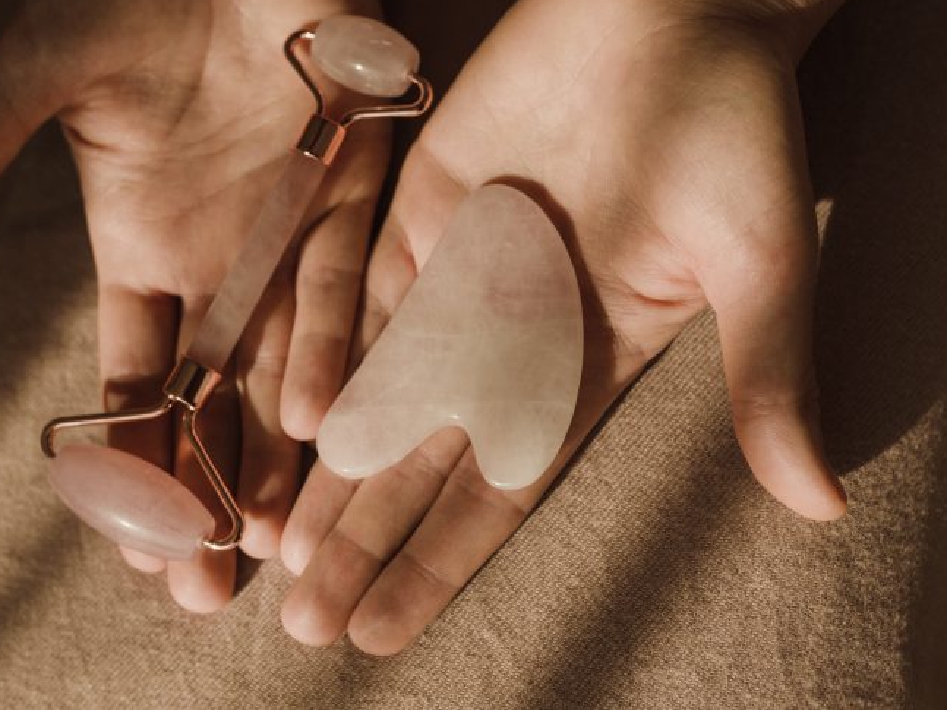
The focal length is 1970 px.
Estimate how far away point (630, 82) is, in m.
0.459
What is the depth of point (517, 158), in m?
0.478
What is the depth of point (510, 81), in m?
0.481
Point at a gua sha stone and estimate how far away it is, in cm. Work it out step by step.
Location: (472, 350)
Endpoints: (366, 476), (552, 224)
Size in the image = √((552 - 366)² + (476 - 224)²) = 313 px
True size ≈ 7.2 cm
Distance = focal length · true size / size in the image = 1970 · 7.2 / 313 = 45.3 cm
